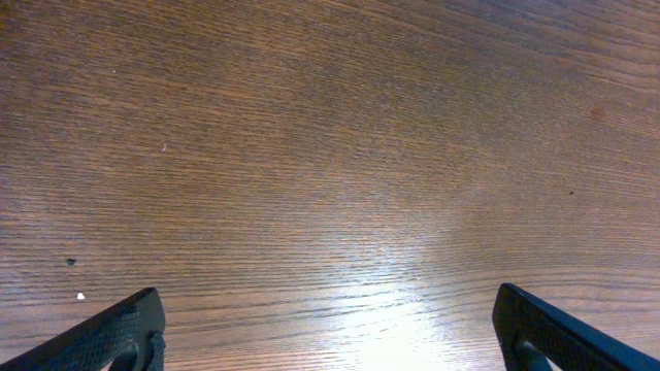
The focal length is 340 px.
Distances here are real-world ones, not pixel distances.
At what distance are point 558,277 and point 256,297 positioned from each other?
21.1cm

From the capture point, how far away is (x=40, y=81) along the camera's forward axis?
123 millimetres

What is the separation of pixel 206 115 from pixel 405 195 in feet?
0.353

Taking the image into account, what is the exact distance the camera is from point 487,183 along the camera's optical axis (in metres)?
0.197

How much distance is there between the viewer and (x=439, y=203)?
0.190m

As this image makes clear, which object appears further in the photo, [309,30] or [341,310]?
[341,310]

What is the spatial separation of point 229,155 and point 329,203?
0.054m

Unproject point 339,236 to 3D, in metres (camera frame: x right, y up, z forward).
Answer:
(0.004, -0.026, 0.176)

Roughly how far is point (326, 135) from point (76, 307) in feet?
0.441

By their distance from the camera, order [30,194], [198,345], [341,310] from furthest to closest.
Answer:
[341,310] → [198,345] → [30,194]

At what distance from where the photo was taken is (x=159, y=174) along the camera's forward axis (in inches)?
5.62

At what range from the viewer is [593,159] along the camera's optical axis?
0.721 ft

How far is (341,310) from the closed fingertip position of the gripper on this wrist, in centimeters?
9.8

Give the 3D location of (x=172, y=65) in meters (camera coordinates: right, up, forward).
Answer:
(-0.064, 0.049, 0.135)

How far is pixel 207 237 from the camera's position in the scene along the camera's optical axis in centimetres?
15.5

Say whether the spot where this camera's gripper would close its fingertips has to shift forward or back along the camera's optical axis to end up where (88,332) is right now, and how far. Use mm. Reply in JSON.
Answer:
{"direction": "back", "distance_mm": 28}

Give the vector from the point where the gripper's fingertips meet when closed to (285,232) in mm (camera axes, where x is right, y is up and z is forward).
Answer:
(-22, 11, 71)

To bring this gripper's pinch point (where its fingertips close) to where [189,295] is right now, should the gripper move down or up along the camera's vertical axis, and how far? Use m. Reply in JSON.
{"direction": "down", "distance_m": 0.018}

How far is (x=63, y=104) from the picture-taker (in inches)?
4.99

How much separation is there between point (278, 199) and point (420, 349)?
13.7 centimetres

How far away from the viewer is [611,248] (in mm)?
247

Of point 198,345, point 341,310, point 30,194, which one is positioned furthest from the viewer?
point 341,310

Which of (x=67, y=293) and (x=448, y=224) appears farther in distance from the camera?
(x=448, y=224)

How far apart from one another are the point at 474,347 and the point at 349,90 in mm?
192

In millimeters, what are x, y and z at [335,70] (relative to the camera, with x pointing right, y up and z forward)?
(2, 54, 155)

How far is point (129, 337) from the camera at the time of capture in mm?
80

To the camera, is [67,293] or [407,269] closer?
[67,293]
